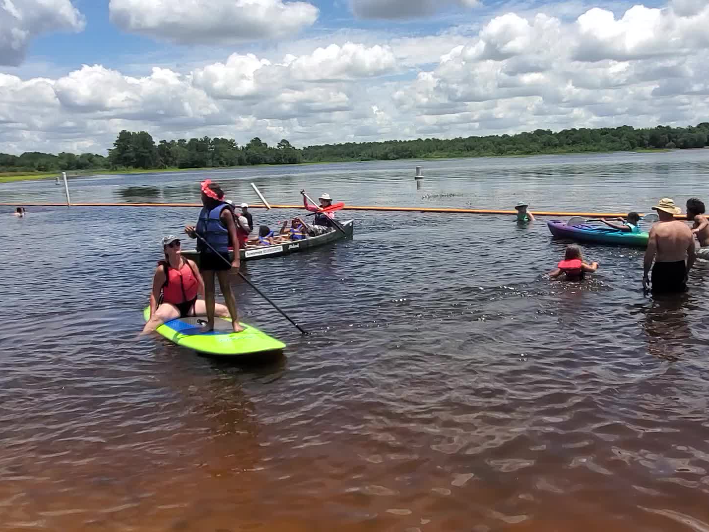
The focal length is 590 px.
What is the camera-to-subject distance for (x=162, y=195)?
52805 mm

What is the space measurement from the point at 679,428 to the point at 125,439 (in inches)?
217

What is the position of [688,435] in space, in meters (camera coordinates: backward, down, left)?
(-5.49, 1.61, -3.16)

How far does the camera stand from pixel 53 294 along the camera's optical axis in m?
13.2

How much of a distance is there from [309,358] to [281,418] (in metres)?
1.83

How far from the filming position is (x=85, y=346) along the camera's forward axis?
30.5ft

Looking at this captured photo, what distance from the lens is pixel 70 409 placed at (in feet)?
22.8

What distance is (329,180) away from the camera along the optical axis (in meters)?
71.7

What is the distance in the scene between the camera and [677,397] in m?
6.31

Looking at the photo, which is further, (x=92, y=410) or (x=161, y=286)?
(x=161, y=286)

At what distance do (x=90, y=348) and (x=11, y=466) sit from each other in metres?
3.60

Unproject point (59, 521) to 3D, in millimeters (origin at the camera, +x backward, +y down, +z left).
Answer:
(-4756, 2018, 2321)

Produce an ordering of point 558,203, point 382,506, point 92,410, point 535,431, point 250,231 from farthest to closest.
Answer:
point 558,203, point 250,231, point 92,410, point 535,431, point 382,506

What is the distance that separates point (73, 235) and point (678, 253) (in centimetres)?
2274

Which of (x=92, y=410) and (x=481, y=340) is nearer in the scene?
(x=92, y=410)

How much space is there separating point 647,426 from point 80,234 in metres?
24.1

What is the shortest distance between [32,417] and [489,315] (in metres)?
6.68

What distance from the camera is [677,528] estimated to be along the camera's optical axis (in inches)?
165

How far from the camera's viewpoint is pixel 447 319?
9.75 metres

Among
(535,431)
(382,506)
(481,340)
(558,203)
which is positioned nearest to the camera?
(382,506)

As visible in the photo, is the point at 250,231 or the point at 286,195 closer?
the point at 250,231

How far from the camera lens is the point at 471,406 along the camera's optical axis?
635cm

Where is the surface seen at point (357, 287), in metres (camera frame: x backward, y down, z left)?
(-12.47, 0.46, -0.06)
